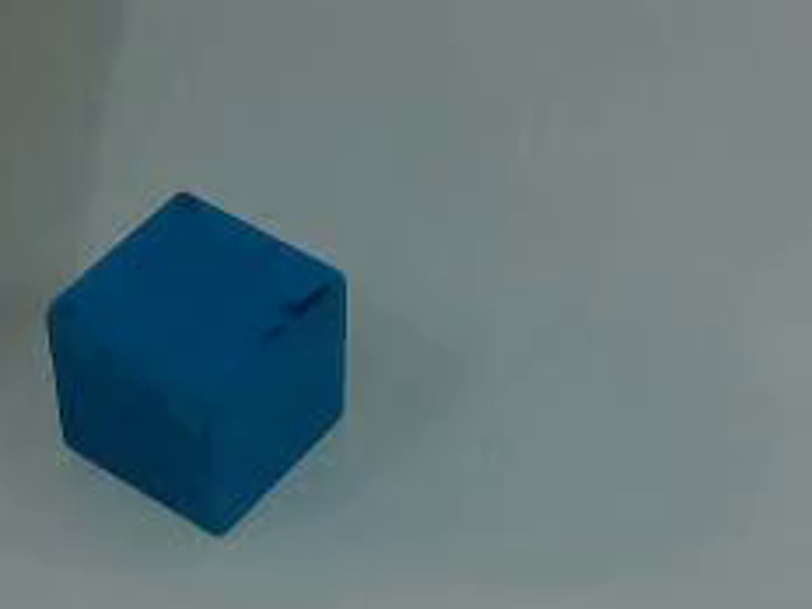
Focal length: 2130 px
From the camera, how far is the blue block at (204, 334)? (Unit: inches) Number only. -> 18.6
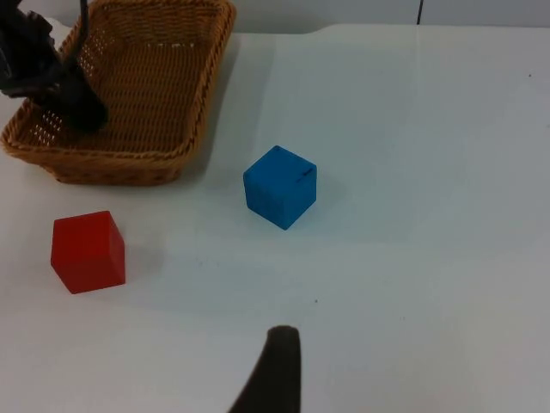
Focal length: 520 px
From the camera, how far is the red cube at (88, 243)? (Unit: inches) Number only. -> 17.1
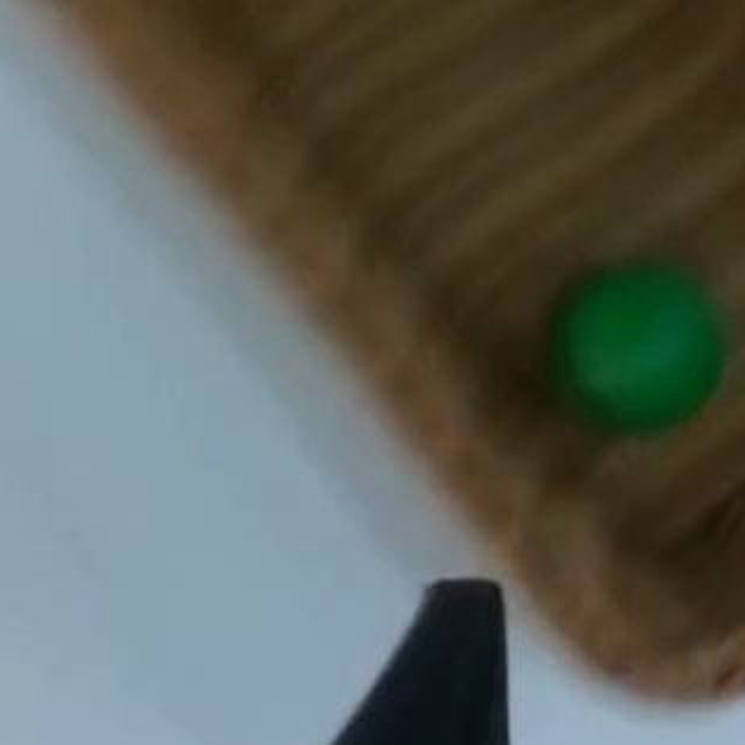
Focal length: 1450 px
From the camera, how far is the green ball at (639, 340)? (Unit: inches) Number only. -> 13.7
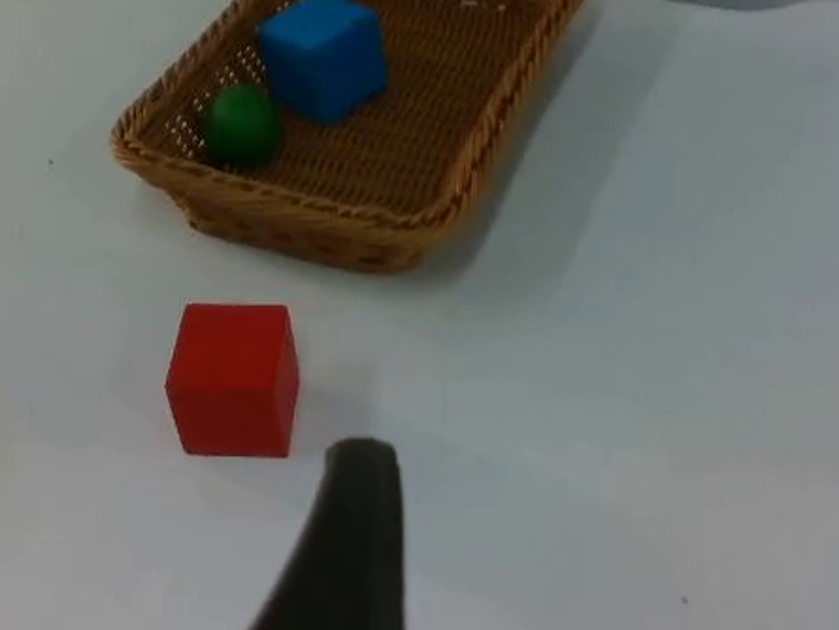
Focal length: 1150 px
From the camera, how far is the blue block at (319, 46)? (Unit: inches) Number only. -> 24.7
